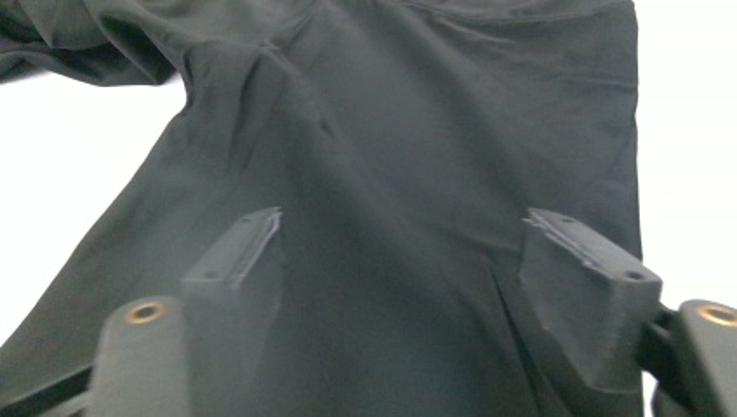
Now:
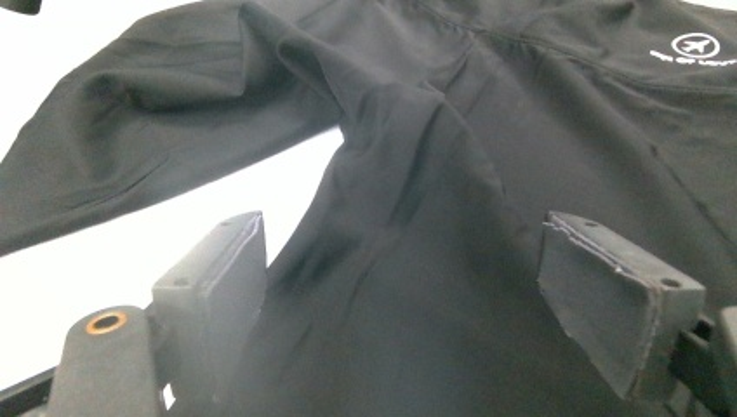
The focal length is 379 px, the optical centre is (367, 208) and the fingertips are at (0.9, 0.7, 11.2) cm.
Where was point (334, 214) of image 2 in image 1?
[168, 167]
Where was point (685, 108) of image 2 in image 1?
[509, 38]
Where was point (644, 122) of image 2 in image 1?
[472, 54]
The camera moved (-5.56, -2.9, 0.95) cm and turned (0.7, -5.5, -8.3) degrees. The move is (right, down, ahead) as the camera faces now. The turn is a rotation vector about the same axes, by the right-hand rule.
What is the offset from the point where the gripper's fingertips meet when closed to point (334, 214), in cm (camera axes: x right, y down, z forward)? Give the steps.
Match in image 1: (168, 167)
Lens distortion: small
Without the rotation = (168, 167) rotated by (-0.7, 5.5, 8.3) degrees = (220, 149)
Disparity in x = 220 - 334 = -114 px
Pixels from centre = 220 - 367 = -147 px
Depth = (focal length * move right - pixels from centre * move ahead) / disparity = (379 * (-5.56) - (-147) * 0.95) / (-114) = (-2107.24 - (-139.65)) / (-114) = -1967.59 / (-114) = 17.3 cm
Right of the camera = (x - centre x) * depth / focal length = (334 - 367) * 17.3 / 379 = -1.5 cm
Down from the camera = (y - centre y) * depth / focal length = (214 - 208) * 17.3 / 379 = 0.3 cm
Offset = (right, down, depth) - fingertips = (-1.5, 0.3, 17.3) - (0.9, 0.7, 11.2) = (-2.4, -0.4, 6.1) cm
Would closing now pinch that exact spot? no
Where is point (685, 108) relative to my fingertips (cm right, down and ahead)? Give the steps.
Match in image 1: (509, 38)
Lens distortion: small
Without the rotation = (509, 38) rotated by (-0.7, 5.5, 8.3) degrees = (575, 62)
Disparity in x = 575 - 685 = -110 px
Pixels from centre = 575 - 367 = 208 px
Depth = (focal length * move right - pixels from centre * move ahead) / disparity = (379 * (-5.56) - 208 * 0.95) / (-110) = (-2107.24 - 197.6) / (-110) = -2304.84 / (-110) = 21.0 cm
Right of the camera ~ 17.8 cm
Down from the camera ~ -5.6 cm
Offset = (right, down, depth) - fingertips = (17.8, -5.6, 21.0) - (0.9, 0.7, 11.2) = (16.9, -6.3, 9.8) cm
Would closing now pinch that exact spot? no
